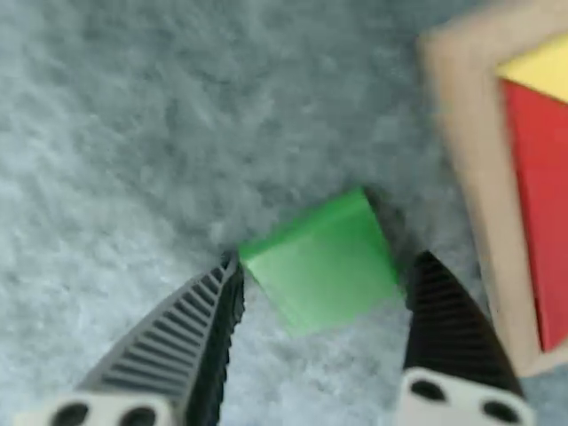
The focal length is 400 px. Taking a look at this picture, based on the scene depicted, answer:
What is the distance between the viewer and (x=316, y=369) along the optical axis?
14.4cm

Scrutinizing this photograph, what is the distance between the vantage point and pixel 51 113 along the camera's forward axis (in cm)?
9.1

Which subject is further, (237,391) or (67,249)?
(237,391)

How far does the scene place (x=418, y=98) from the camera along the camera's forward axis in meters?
0.095

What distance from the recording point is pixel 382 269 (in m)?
0.113

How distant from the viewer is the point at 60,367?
13.2cm

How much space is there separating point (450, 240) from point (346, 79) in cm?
5.8

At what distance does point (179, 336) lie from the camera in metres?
0.090

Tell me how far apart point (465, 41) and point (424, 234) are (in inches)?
2.14

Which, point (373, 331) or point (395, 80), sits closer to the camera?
point (395, 80)

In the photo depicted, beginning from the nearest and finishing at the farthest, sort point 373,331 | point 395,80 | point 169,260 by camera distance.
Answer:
point 395,80, point 169,260, point 373,331

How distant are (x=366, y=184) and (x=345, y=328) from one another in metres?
0.054

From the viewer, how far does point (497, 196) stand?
0.100 m

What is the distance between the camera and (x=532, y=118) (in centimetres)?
9.0

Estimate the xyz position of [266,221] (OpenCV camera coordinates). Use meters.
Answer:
(-0.004, 0.002, 0.110)

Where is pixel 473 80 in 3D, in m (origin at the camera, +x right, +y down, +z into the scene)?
(0.040, -0.028, 0.085)

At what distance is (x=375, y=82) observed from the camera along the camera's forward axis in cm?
9.3

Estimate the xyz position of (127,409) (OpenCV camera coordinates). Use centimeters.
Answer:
(-2.7, 3.4, 7.0)

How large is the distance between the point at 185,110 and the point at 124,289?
57mm

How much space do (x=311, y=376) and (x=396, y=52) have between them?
11.2cm

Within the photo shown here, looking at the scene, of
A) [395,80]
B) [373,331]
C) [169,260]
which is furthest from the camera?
[373,331]

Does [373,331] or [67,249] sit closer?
[67,249]

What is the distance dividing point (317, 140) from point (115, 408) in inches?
2.77
